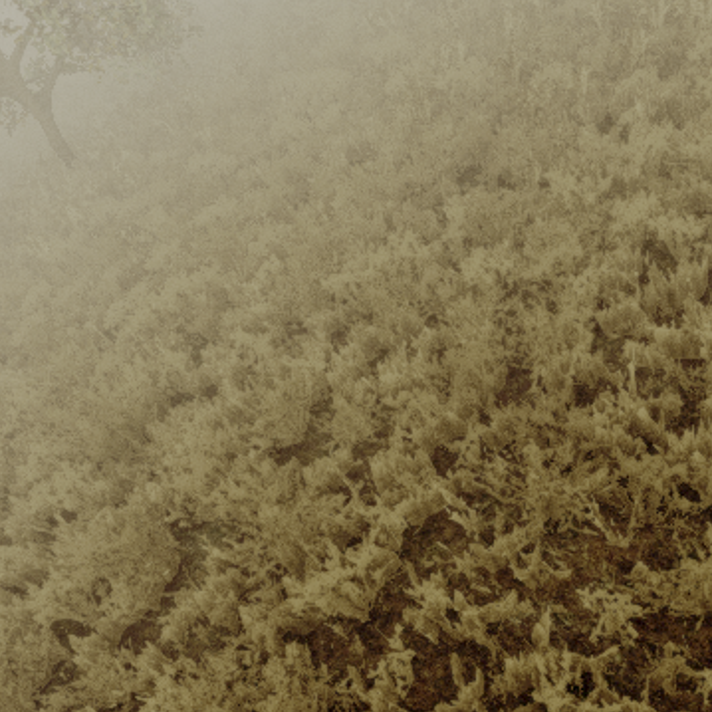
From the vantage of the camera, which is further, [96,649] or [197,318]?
[197,318]

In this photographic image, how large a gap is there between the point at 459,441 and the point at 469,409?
469mm

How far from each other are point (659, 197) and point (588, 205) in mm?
649

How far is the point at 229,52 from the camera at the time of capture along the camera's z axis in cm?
1515

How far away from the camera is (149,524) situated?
17.8 feet

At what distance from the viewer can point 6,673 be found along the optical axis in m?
4.81

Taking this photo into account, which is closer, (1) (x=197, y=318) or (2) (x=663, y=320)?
(2) (x=663, y=320)

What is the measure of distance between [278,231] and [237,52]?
8847 millimetres

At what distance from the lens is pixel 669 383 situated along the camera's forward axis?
14.7 ft

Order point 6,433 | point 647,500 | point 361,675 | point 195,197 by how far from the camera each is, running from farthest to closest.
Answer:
point 195,197 > point 6,433 > point 361,675 > point 647,500

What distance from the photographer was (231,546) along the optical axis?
17.2ft

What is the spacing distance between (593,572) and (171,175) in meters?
8.76

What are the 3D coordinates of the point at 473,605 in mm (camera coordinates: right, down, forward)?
(754, 1584, 3971)

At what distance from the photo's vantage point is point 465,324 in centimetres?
516

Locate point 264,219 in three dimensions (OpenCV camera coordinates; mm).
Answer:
(-1157, -1794, 8473)

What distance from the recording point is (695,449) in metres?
3.80

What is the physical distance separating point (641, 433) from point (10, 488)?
6039mm

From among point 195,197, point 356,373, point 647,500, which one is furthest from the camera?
point 195,197

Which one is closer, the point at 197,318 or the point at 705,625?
the point at 705,625

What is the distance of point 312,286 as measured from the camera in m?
6.75

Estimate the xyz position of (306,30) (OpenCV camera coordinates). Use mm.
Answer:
(-1029, -7152, 14113)

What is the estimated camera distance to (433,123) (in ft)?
25.8

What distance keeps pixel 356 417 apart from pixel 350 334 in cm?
138
